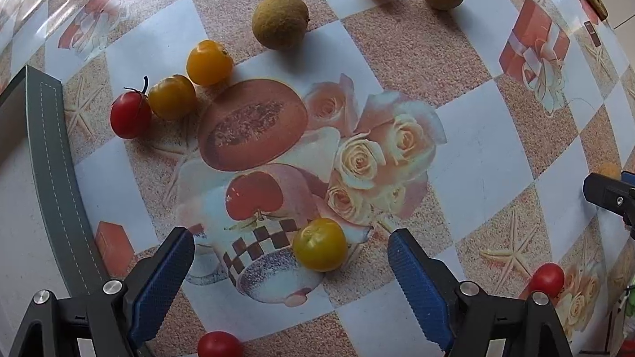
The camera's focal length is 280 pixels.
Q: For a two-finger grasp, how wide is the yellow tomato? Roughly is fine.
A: 0.02 m
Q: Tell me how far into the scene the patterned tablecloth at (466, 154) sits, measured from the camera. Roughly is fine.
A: 0.12 m
